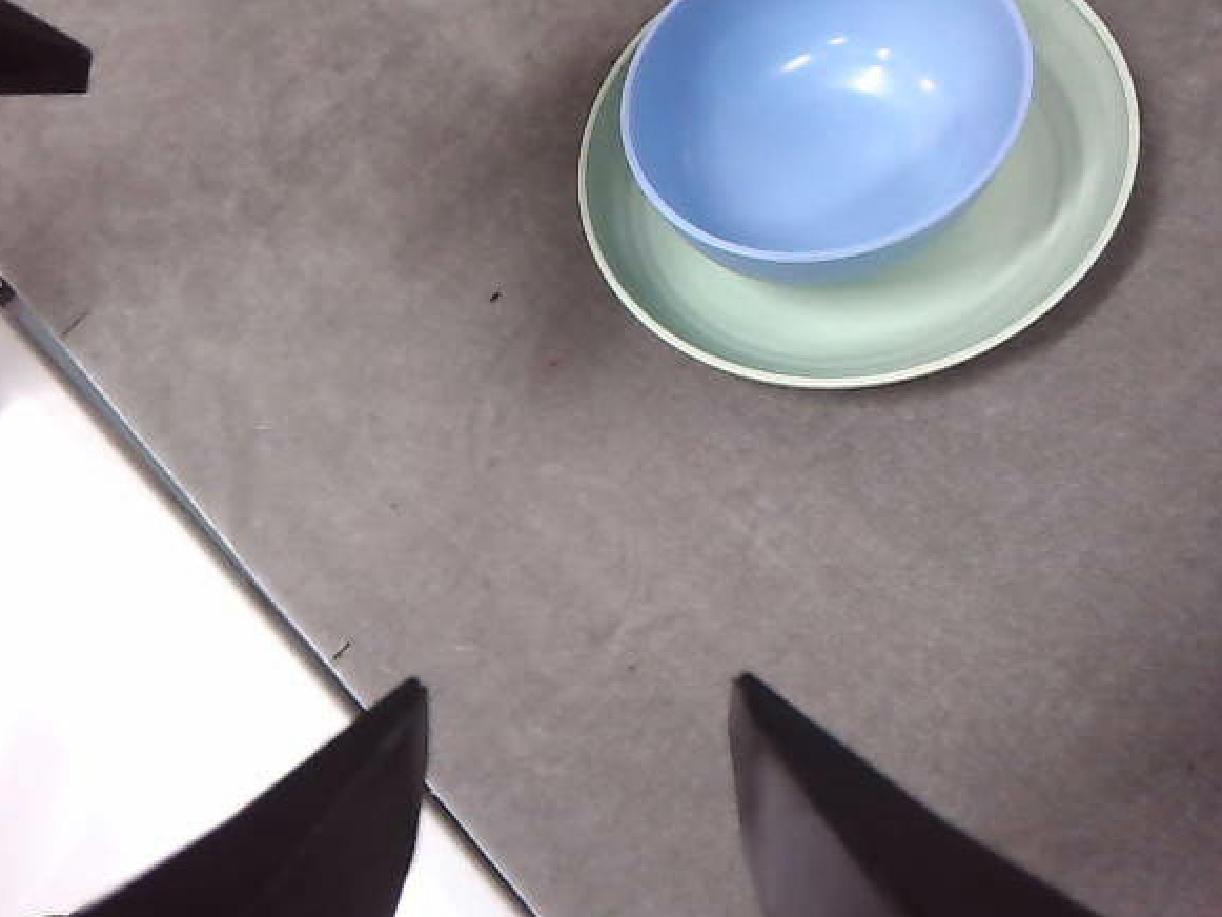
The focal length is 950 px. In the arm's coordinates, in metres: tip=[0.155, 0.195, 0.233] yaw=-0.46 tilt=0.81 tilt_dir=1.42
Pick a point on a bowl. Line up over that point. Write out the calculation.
Bowl: pixel (825, 108)
Going straight down, the gripper lands at: (765, 811)
Offset right in the picture ≈ 0.043 m
Offset up in the picture ≈ 0.265 m
Picture right, in the arm's axes = (cos(yaw), sin(yaw)) = (cos(-0.46), sin(-0.46)) = (0.896, -0.444)
Picture up, in the arm's axes = (-sin(yaw), cos(yaw)) = (0.444, 0.896)
Move = offset right * picture right + offset up * picture up = 0.043 * (0.896, -0.444) + 0.265 * (0.444, 0.896) = (0.156, 0.218) m
New position = tip + move = (0.155, 0.195) + (0.156, 0.218) = (0.311, 0.413) m
Length of the move = sqrt(0.156^2 + 0.218^2) = 0.268 m
Lined up to begin with (within 0.02 m)? 0.268 >= 0.02, so no
